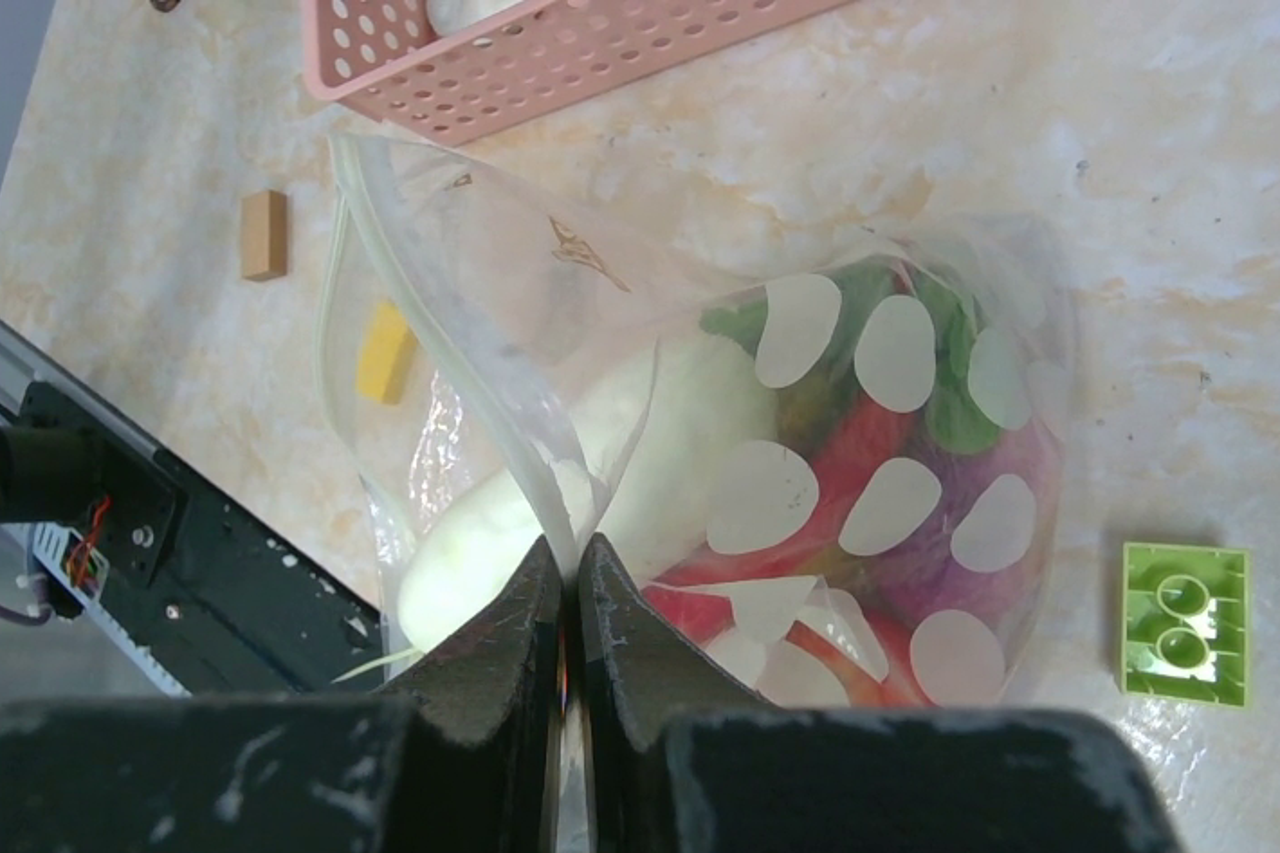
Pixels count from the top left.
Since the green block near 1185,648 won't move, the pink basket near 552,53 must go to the right in the image to meet it.
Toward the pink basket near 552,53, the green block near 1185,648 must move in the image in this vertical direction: up.
